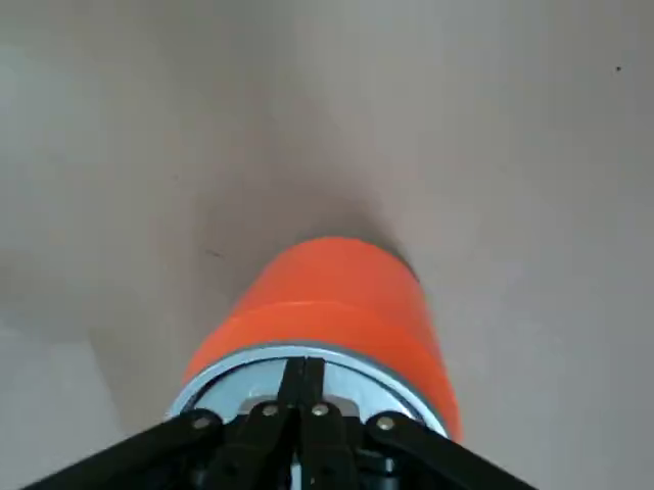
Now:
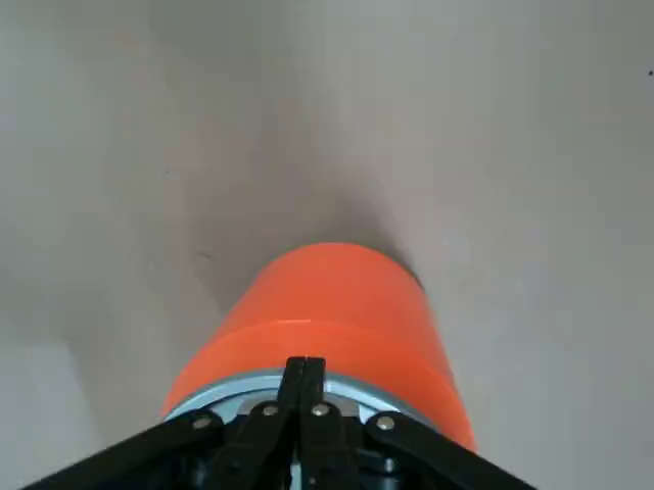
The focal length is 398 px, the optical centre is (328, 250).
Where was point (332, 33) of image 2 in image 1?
[325, 45]
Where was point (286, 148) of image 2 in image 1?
[286, 152]
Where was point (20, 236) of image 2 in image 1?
[46, 241]
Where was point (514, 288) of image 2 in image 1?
[504, 276]
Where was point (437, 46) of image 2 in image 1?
[422, 53]
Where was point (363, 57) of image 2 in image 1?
[354, 66]
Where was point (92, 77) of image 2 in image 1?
[107, 93]
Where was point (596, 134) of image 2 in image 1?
[574, 128]
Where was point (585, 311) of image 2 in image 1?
[572, 296]
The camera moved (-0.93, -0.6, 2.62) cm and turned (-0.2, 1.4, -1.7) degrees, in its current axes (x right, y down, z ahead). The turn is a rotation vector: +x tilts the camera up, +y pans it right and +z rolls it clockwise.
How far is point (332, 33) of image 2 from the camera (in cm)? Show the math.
In image 1: (325, 45)
Lens distortion: small
With the camera's turn undone = (325, 45) rotated by (0.2, -1.4, 1.7) degrees = (321, 43)
Parallax in x = 321 - 332 = -11 px
Pixels from centre = 321 - 328 = -7 px
Depth = (focal length * move right - pixels from centre * move ahead) / parallax = (398 * (-0.93) - (-7) * 2.62) / (-11) = (-370.14 - (-18.34)) / (-11) = -351.8 / (-11) = 32.0 cm
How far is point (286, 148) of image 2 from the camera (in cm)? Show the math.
In image 1: (286, 152)
Lens distortion: small
With the camera's turn undone = (286, 152) rotated by (0.2, -1.4, 1.7) degrees = (279, 149)
Parallax in x = 279 - 286 = -7 px, too small to triangulate
Estimated depth: about 34.1 cm
